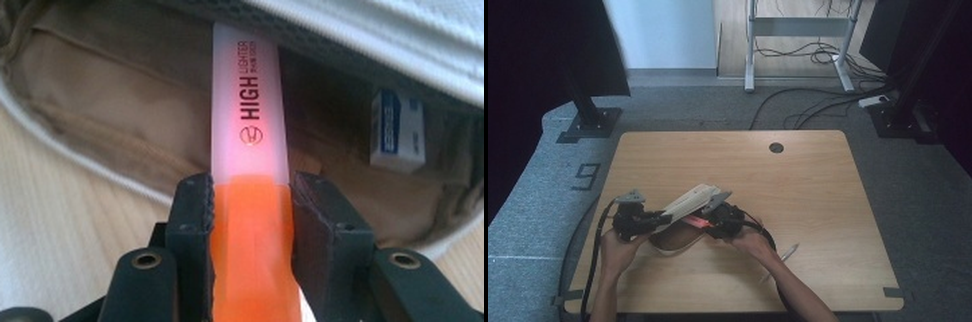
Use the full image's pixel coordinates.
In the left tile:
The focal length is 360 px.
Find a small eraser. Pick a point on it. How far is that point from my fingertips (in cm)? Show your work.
Where the fingertips would meet: pixel (248, 202), depth ≈ 11.2 cm
Small eraser: pixel (399, 131), depth ≈ 14.4 cm
Ahead = object depth - fingertip depth = 14.4 - 11.2 = 3.2 cm
Right of the fingertips ≈ 6.3 cm
Down from the fingertips ≈ -2.7 cm
Distance = √(ahead² + right² + down²) = √(3.2² + 6.3² + (-2.7)²) = 7.6 cm
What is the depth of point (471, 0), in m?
0.08
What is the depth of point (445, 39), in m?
0.08
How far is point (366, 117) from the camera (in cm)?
15.7
